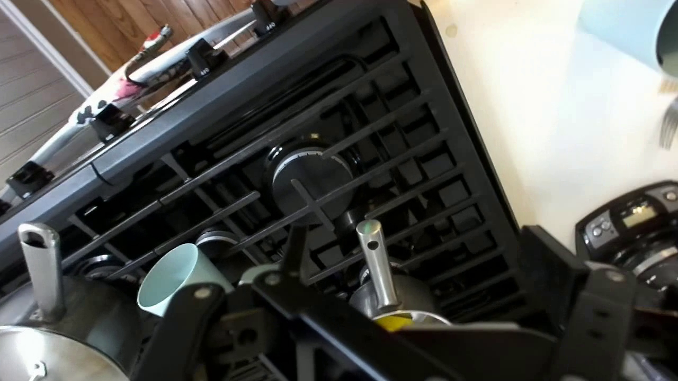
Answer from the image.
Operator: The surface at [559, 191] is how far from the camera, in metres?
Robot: 0.527 m
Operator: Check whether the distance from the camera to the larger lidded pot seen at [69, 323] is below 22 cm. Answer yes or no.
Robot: No
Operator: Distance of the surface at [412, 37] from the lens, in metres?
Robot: 0.380 m
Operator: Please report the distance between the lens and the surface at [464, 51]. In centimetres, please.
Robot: 41.7 cm
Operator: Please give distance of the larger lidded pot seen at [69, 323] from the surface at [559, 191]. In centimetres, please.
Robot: 61.7 cm
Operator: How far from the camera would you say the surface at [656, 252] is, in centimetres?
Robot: 49.8 cm
